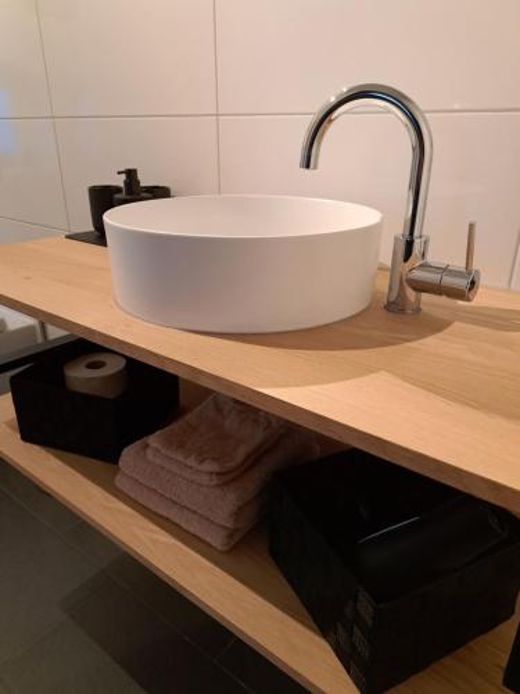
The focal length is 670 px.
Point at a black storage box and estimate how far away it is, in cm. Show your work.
Position in the image: (88, 410)
Opposite edges: (14, 403), (176, 408)
Apparent span = √((176 - 14)² + (408 - 403)²) = 162 px
Physical span ≈ 28.3 cm
Distance from the camera = focal length × physical span / apparent span = 670 × 28.3 / 162 = 117.0 cm
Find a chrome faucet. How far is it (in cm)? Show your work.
Position in the image: (411, 238)
Opposite edges: (355, 88), (447, 296)
Apparent span = √((447 - 355)² + (296 - 88)²) = 227 px
Physical span ≈ 30.3 cm
Distance from the camera = focal length × physical span / apparent span = 670 × 30.3 / 227 = 89.4 cm
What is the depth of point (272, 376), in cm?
78.5
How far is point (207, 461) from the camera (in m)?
1.016
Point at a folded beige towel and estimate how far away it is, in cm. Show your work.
Position in the image: (230, 493)
Opposite edges: (126, 474), (318, 454)
Apparent span = √((318 - 126)² + (474 - 454)²) = 193 px
Physical span ≈ 29.1 cm
Distance from the camera = focal length × physical span / apparent span = 670 × 29.1 / 193 = 101.0 cm
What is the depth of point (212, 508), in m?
0.989
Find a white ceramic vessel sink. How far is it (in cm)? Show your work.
Position in the image: (243, 260)
Opposite edges: (110, 257), (376, 263)
Apparent span = √((376 - 110)² + (263 - 257)²) = 266 px
Physical span ≈ 34.8 cm
Distance from the camera = focal length × physical span / apparent span = 670 × 34.8 / 266 = 87.7 cm
